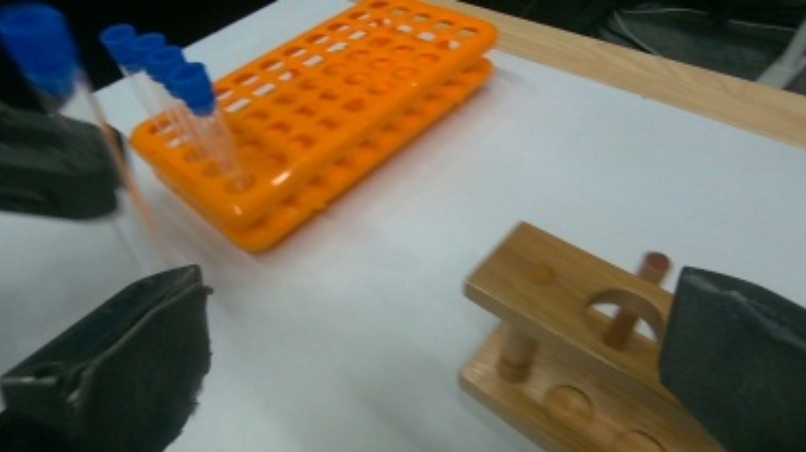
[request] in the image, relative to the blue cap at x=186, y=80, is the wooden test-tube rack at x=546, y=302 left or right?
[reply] right
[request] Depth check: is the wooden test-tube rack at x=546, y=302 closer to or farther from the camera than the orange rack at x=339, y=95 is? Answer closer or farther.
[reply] closer
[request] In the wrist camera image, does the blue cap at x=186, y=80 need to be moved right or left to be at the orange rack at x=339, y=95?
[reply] right
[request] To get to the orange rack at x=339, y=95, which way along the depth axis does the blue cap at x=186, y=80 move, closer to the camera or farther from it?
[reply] farther
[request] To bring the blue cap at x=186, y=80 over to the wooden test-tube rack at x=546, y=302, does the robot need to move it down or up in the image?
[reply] down
